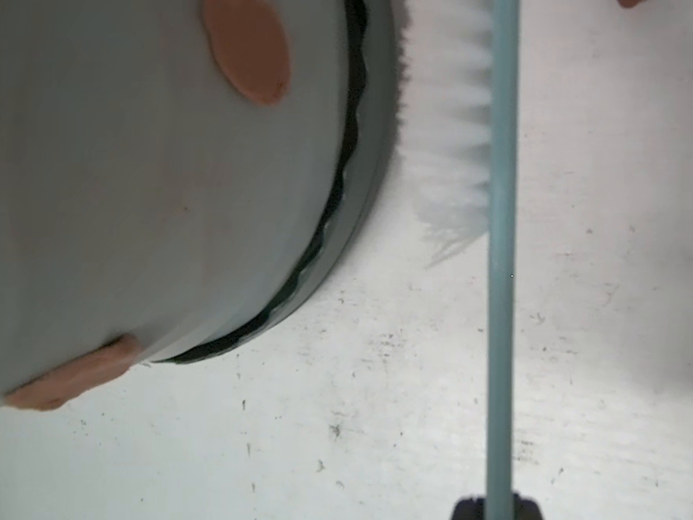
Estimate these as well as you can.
The distance between the lens and the spot at pixel <457, 461> is 7.5 inches.
In the depth comparison of the spot at pixel <616, 195> and the spot at pixel <356, 509>, the closer one is the spot at pixel <616, 195>.
The spot at pixel <356, 509> and the spot at pixel <616, 195> sit about 6.0 inches from each other.
The depth of the spot at pixel <251, 329> is 8.4 inches.
The spot at pixel <433, 336> lies at roughly 7.6 inches from the camera.
A string stretched from the spot at pixel <193, 333> to the spot at pixel <433, 336> would measure 3.1 inches.
